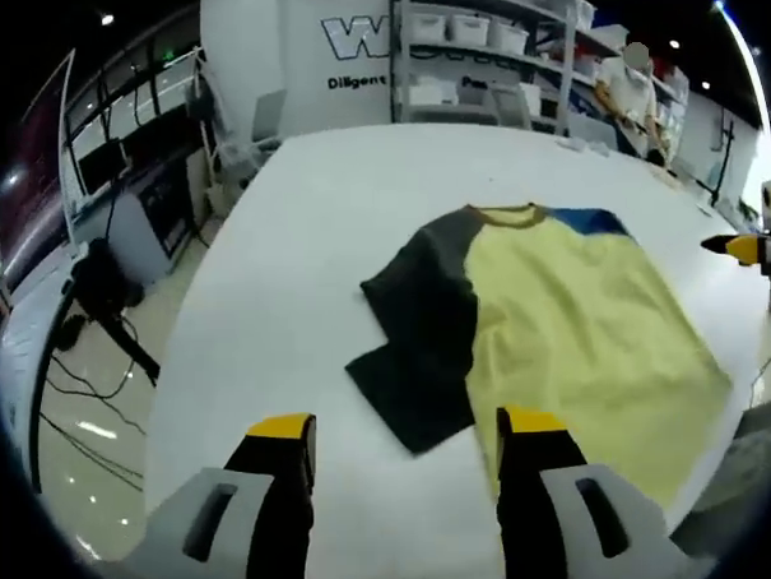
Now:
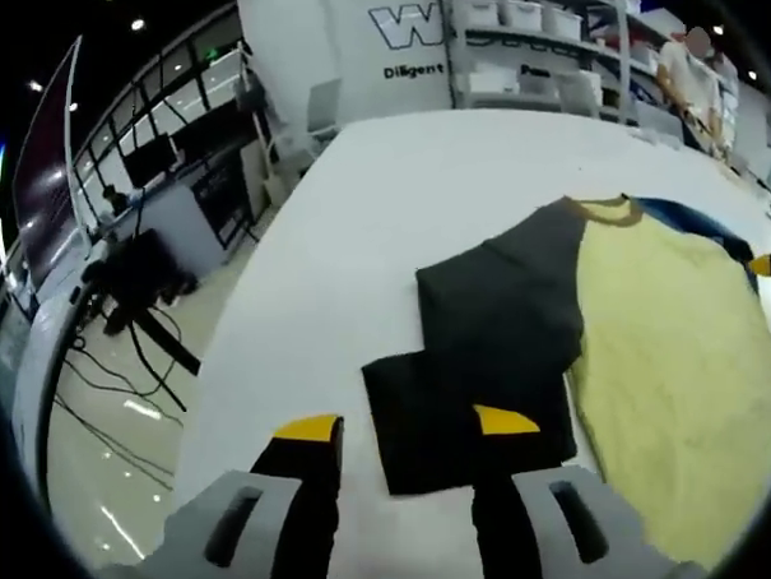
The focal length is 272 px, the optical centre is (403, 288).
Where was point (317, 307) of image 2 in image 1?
[262, 300]
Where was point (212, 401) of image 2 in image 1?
[181, 379]
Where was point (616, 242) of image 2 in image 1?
[512, 243]
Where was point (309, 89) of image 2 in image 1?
[256, 99]
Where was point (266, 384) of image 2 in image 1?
[225, 360]
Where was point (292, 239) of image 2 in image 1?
[239, 247]
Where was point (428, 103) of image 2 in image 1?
[368, 114]
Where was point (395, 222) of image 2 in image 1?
[323, 232]
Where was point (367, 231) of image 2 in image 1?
[301, 239]
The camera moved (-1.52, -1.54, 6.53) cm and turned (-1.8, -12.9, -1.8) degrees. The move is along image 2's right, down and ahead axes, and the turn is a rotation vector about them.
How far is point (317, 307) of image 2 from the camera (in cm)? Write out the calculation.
Same point in image 1: (262, 300)
Lens distortion: too large to triangulate
Depth by eye ≈ 21.8 cm
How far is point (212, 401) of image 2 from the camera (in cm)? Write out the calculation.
Same point in image 1: (181, 379)
Lens distortion: too large to triangulate
Depth by eye ≈ 16.4 cm
